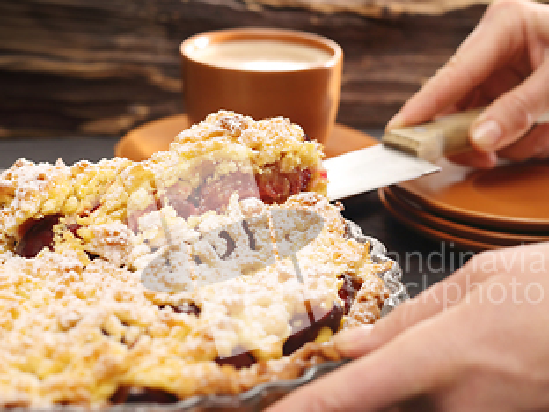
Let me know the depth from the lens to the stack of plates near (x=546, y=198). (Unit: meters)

It's roughly 0.472 meters from the lens.

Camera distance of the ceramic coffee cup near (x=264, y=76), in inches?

The ceramic coffee cup near (x=264, y=76) sits about 19.0 inches away.

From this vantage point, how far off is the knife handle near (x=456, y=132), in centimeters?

I'd estimate 45.8 centimeters.

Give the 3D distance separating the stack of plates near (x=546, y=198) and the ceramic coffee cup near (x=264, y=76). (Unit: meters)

They're about 0.160 meters apart.

